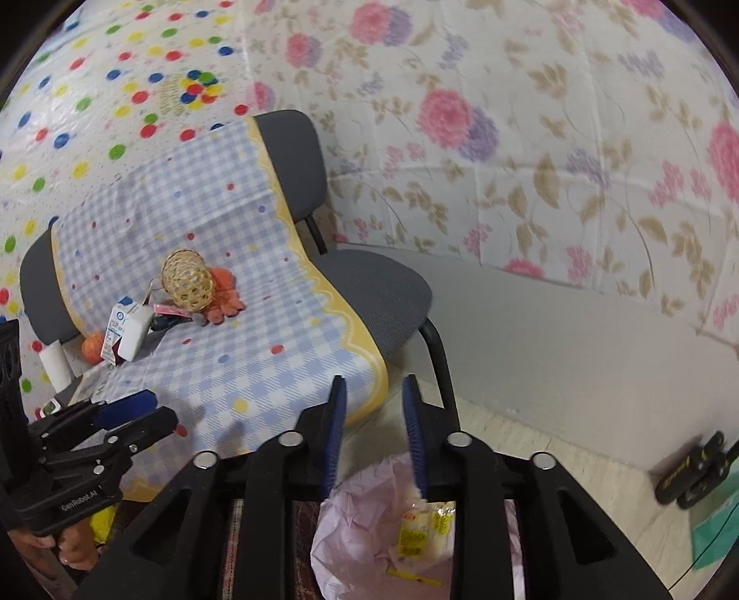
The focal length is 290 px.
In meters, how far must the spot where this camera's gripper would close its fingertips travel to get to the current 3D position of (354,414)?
0.181

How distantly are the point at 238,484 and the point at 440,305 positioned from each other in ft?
2.020

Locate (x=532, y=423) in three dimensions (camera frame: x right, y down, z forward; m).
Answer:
(0.406, 0.278, 0.604)

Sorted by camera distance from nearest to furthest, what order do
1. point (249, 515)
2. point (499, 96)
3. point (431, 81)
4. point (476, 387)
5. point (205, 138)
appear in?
1. point (249, 515)
2. point (499, 96)
3. point (431, 81)
4. point (205, 138)
5. point (476, 387)

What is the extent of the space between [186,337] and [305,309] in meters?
0.201

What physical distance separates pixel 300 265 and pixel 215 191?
0.244 m

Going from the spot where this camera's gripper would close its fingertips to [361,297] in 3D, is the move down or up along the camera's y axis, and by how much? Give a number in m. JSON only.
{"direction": "up", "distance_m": 0.058}

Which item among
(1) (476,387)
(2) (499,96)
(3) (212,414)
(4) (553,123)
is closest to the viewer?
(3) (212,414)

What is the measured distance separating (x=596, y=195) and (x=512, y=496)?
1.405 feet

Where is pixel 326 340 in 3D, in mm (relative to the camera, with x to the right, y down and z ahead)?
(-49, 28, 300)

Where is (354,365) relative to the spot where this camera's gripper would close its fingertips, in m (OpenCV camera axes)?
(-0.020, 0.015, 0.151)

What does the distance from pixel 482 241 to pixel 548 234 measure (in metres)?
0.128

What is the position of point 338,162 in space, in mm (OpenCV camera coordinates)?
(-83, -371, 624)

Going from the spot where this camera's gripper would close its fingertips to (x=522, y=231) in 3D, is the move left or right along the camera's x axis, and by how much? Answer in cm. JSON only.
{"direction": "right", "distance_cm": 24.9}

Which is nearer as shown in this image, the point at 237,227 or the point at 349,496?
the point at 349,496

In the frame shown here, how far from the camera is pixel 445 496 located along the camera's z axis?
65mm

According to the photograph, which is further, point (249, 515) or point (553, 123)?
point (553, 123)

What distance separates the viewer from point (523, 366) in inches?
21.55

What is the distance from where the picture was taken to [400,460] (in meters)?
0.356

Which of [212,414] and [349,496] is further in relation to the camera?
[349,496]

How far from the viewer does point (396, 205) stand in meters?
0.579

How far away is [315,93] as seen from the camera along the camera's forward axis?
0.537 metres

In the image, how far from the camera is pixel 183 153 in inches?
17.23

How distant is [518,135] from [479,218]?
0.171m

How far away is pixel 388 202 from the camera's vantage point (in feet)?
1.935

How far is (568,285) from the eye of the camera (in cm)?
39.6

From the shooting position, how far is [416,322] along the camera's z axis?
0.322 meters
